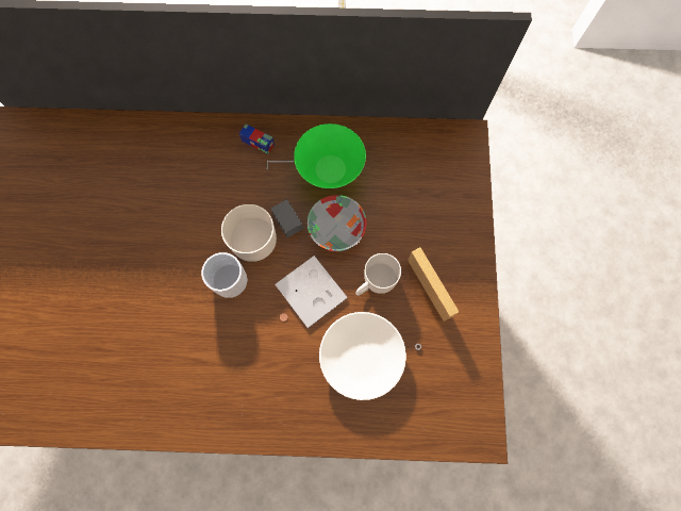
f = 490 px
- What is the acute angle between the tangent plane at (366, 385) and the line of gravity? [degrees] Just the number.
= 58
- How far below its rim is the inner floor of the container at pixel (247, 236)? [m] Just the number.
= 0.072
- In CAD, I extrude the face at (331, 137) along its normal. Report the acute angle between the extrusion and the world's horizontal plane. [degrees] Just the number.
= 33
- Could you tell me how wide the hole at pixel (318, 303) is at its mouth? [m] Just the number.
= 0.029
